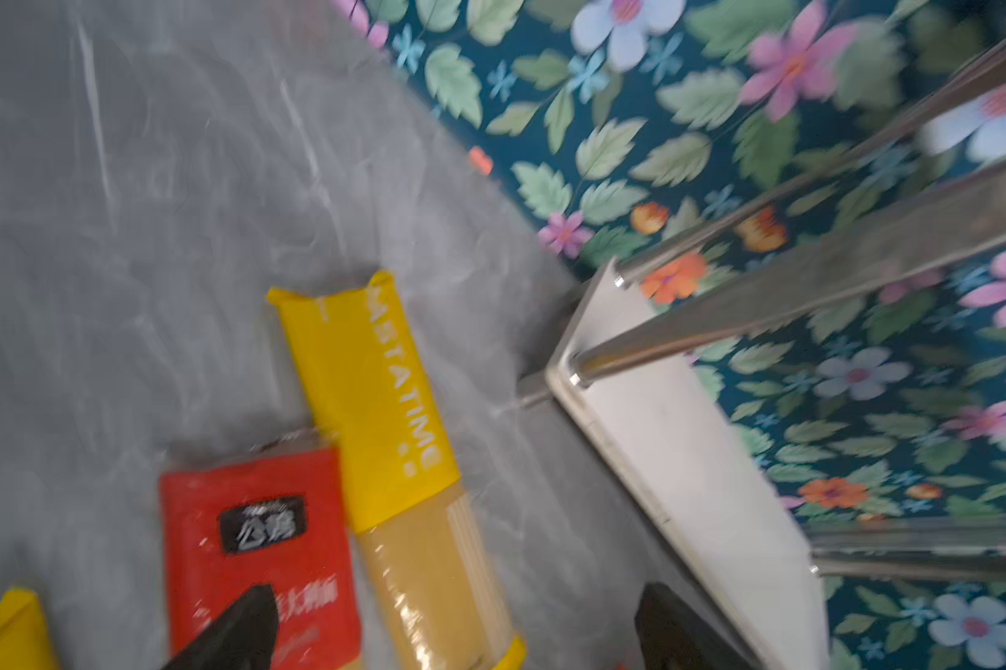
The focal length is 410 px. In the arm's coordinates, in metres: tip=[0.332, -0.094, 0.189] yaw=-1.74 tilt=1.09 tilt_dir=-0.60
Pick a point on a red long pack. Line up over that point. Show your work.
Red long pack: pixel (261, 530)
Where the gripper would land: (256, 598)
Offset right in the image ≈ -0.010 m
Offset up in the image ≈ 0.028 m
Image right, in the arm's axes = (cos(yaw), sin(yaw)) = (cos(-1.74), sin(-1.74)) = (-0.168, -0.986)
Image up, in the arm's axes = (-sin(yaw), cos(yaw)) = (0.986, -0.168)
Move = offset right × image right + offset up × image up = -0.010 × (-0.168, -0.986) + 0.028 × (0.986, -0.168) = (0.029, 0.005) m
Goal = tip + move = (0.332, -0.094) + (0.029, 0.005) = (0.361, -0.089) m
Distance to move = √(0.029² + 0.005²) = 0.029 m
Lined up already (within 0.02 m)? 0.029 ≥ 0.02, so no
